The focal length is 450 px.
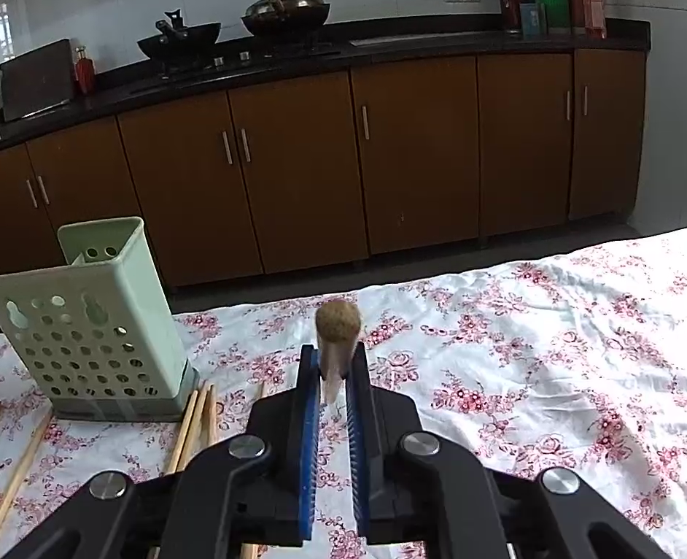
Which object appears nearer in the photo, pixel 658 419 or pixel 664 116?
pixel 658 419

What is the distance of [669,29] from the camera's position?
1.108m

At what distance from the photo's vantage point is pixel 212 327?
1.339ft

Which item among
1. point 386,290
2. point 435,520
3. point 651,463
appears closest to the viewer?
point 435,520

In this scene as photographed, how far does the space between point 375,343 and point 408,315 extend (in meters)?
0.047

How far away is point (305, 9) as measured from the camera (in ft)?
4.306

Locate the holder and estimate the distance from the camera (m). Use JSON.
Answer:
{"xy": [93, 318], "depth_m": 0.257}

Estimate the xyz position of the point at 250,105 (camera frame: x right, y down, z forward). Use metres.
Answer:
(-0.283, -0.526, 1.278)

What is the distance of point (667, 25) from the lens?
1.109m

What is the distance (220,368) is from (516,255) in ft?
4.746

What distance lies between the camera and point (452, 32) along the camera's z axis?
1.700m

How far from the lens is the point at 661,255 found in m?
0.423

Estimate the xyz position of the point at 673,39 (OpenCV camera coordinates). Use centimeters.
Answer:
(119.0, -82.1, 110.7)

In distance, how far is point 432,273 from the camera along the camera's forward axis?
5.148ft

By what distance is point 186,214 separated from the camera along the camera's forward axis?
1.438 metres

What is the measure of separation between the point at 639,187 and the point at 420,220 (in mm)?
985

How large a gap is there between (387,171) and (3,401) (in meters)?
1.299

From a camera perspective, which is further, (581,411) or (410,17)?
(410,17)
